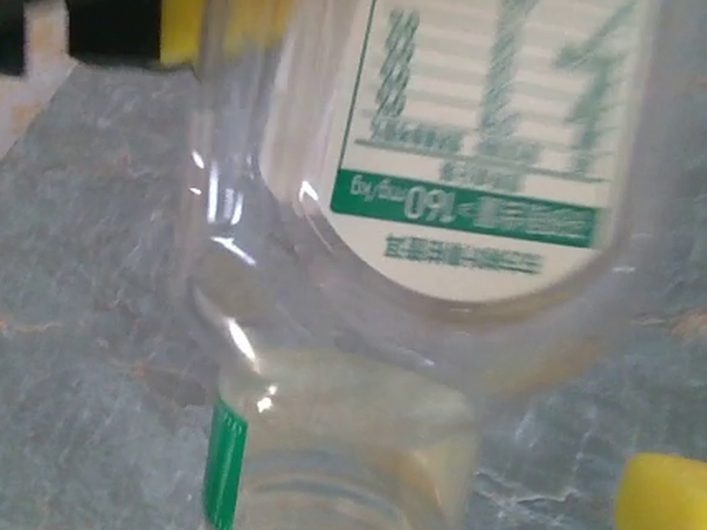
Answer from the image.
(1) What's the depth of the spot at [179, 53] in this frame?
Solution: ~10.4 cm.
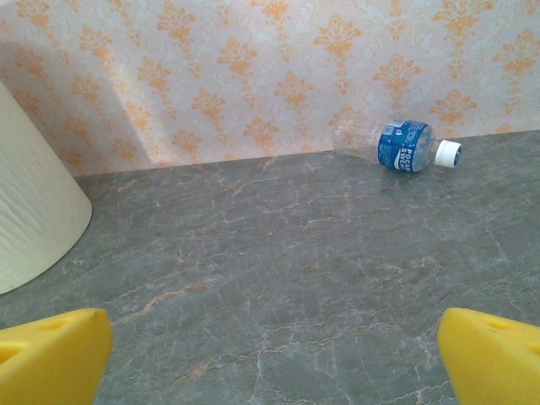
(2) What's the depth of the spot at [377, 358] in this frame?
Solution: ~28.2 cm.
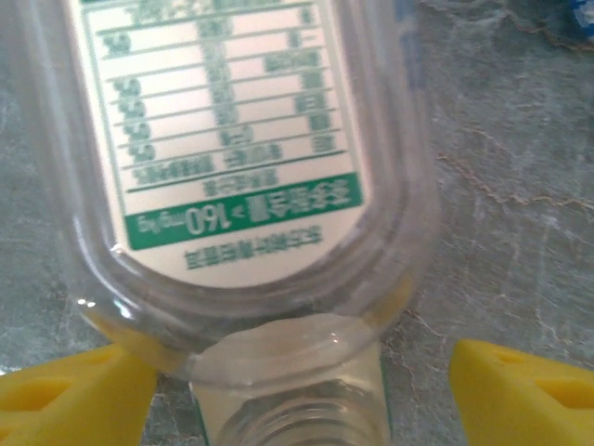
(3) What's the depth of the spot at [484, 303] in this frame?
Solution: ~11.5 cm.
